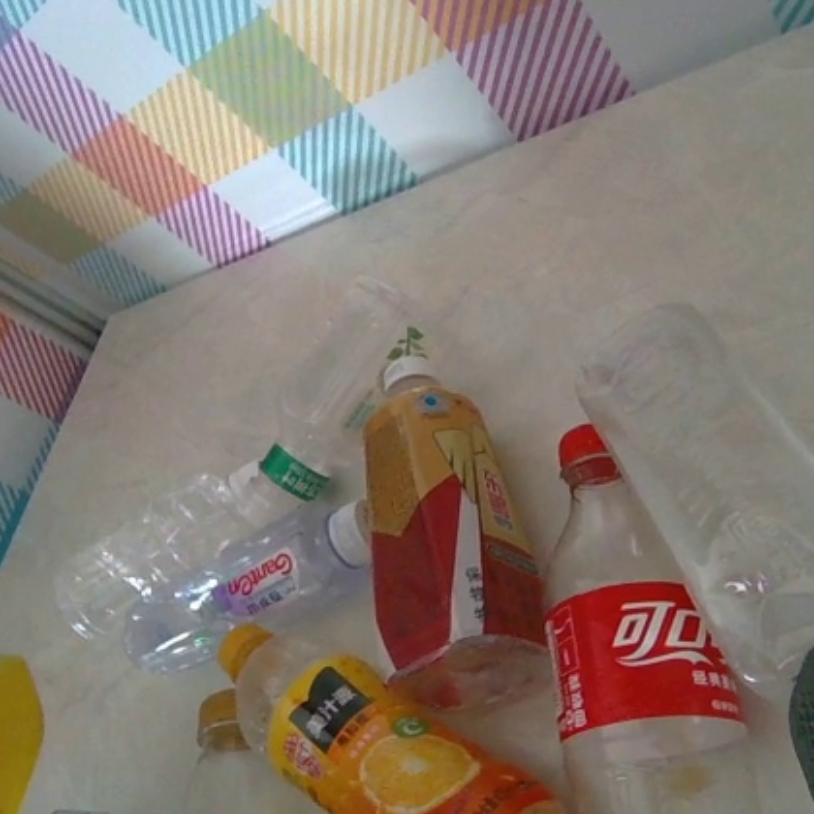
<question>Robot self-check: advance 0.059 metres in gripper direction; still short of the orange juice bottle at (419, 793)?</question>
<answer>yes</answer>
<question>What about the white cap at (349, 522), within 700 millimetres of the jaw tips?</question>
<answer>yes</answer>
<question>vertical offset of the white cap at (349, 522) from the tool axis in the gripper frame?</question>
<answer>down by 15.7 centimetres</answer>
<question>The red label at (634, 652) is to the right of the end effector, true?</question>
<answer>yes</answer>
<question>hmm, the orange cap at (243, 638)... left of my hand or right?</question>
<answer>left</answer>
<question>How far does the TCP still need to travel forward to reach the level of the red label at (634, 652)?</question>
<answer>12.0 centimetres</answer>
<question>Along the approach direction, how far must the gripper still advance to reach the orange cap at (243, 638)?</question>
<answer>23.6 centimetres</answer>
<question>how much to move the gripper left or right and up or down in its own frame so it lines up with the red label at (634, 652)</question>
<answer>right by 7.4 centimetres, then down by 11.1 centimetres</answer>
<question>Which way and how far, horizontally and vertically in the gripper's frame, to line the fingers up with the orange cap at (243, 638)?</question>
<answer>left by 8.7 centimetres, then down by 21.5 centimetres</answer>
